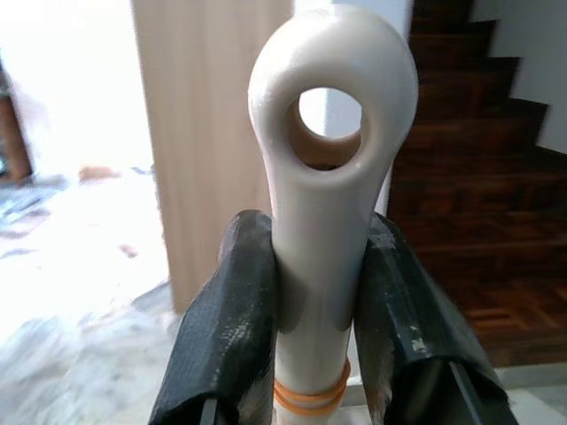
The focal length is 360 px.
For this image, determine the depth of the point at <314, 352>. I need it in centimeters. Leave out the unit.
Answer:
9.0
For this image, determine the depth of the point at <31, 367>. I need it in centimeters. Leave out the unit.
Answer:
115.0
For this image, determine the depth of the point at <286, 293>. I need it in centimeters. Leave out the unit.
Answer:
7.9
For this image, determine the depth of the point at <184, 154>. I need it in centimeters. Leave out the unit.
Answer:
113.2
